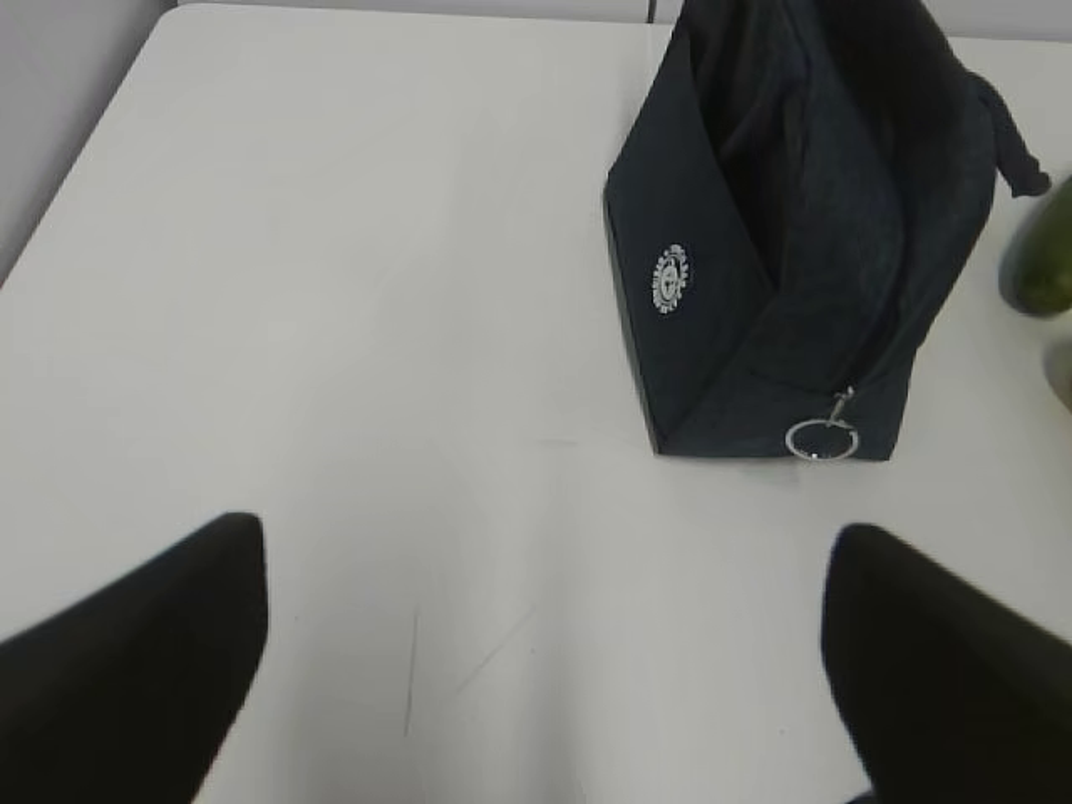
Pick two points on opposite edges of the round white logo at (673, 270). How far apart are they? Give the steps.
True span ~ 3.5 cm
Edges: (658, 309), (683, 247)
Span in pixels = sqrt((683 - 658)**2 + (309 - 247)**2) = 67 px
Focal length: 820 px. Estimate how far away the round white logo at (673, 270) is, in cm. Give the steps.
Distance from the camera = focal length * true span / span in pixels = 820 * 3.5 / 67 = 42.8 cm
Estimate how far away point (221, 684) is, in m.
0.094
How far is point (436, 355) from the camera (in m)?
0.465
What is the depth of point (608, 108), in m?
0.618
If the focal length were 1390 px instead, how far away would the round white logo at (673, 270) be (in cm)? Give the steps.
Distance from the camera = focal length * true span / span in pixels = 1390 * 3.5 / 67 = 72.6 cm
